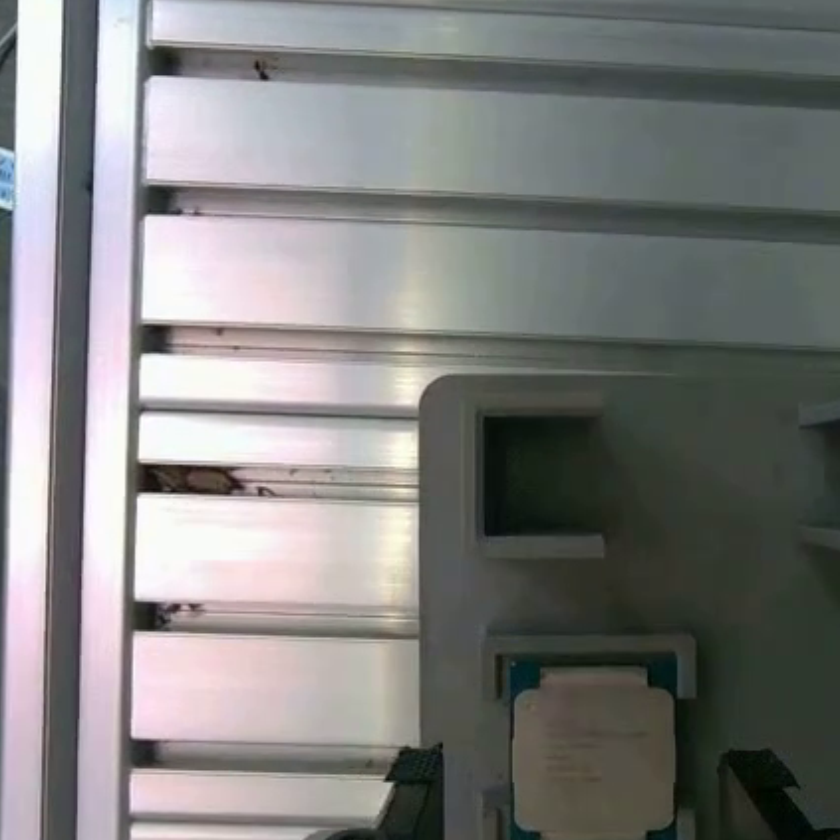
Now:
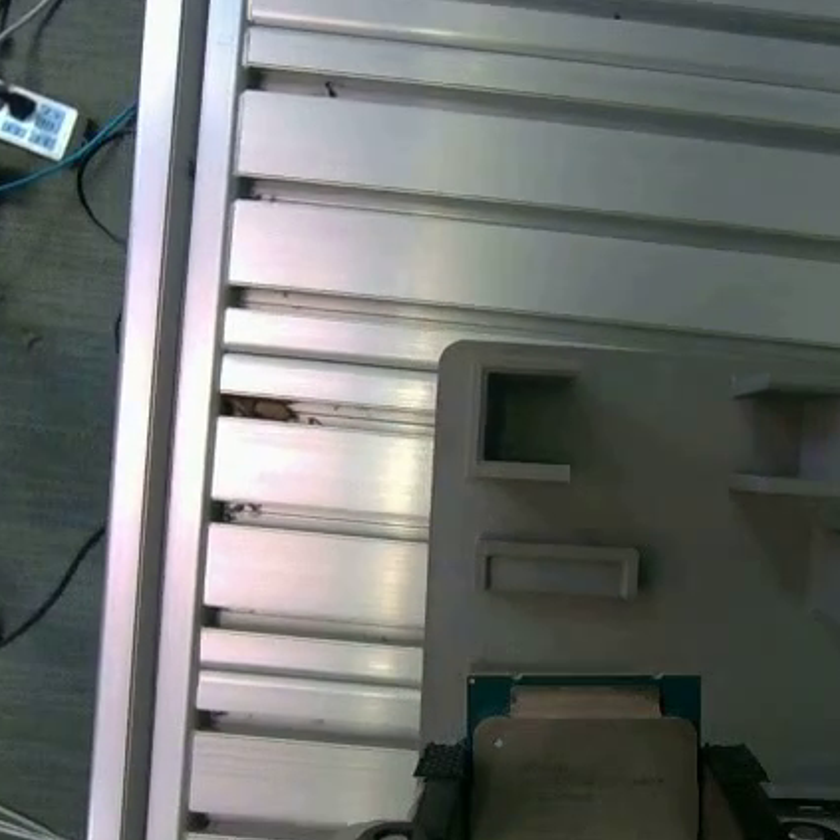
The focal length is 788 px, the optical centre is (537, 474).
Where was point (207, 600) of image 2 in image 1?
[136, 733]
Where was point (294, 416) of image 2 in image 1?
[239, 486]
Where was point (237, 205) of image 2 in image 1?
[148, 223]
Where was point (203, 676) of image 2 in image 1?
[135, 831]
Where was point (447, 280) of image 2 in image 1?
[424, 302]
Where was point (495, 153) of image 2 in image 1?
[476, 137]
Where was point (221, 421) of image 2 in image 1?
[143, 499]
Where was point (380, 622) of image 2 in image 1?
[363, 743]
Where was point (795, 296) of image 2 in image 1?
out of view
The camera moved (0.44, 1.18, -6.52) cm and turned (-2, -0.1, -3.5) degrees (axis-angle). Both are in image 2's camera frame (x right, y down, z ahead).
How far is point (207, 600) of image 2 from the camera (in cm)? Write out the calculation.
In image 1: (136, 733)
Lens distortion: small
Without the rotation = (136, 733) rotated by (2, 0.1, 3.5) degrees = (128, 678)
Parallax in x = 128 - 207 = -79 px
Pixels from centre = 128 - 537 = -409 px
Depth = (focal length × move right - pixels from centre × move ahead) / parallax = (788 × 0.44 - (-409) × (-6.52)) / (-79) = (346.72 - 2666.68) / (-79) = -2319.96 / (-79) = 29.4 cm
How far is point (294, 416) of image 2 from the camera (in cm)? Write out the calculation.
In image 1: (239, 486)
Lens distortion: small
Without the rotation = (239, 486) rotated by (2, 0.1, 3.5) degrees = (241, 440)
Parallax in x = 241 - 294 = -53 px
Pixels from centre = 241 - 537 = -296 px
Depth = (focal length × move right - pixels from centre × move ahead) / parallax = (788 × 0.44 - (-296) × (-6.52)) / (-53) = (346.72 - 1929.92) / (-53) = -1583.2 / (-53) = 29.9 cm
